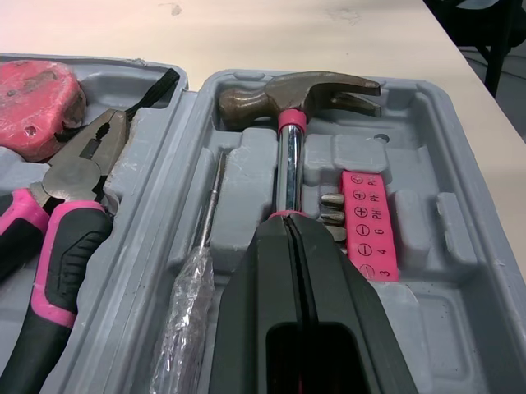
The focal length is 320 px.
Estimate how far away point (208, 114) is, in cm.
14.8
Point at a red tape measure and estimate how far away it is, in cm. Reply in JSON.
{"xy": [32, 103], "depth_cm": 15.0}
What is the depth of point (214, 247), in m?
0.109
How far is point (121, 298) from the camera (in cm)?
9.6
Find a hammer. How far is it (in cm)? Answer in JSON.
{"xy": [289, 156], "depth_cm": 13.2}
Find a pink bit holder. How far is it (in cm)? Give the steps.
Pixel: (366, 221)
Endpoints: (346, 230), (390, 223)
Size in the image = √((390 - 346)² + (230 - 223)²) = 45 px
True size ≈ 1.6 cm
Distance from the camera = focal length × true size / size in the image = 320 × 1.6 / 45 = 11.4 cm
